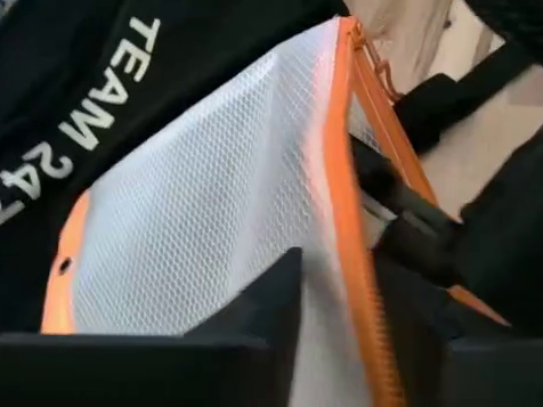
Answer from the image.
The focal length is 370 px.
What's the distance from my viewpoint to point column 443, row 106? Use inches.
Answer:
9.6 inches
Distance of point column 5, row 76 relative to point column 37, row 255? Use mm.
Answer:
142 millimetres
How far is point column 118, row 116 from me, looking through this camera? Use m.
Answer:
0.335 metres
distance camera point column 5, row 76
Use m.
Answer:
0.299 metres
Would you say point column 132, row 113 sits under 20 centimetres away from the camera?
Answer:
no
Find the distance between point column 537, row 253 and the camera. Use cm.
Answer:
7.0 centimetres
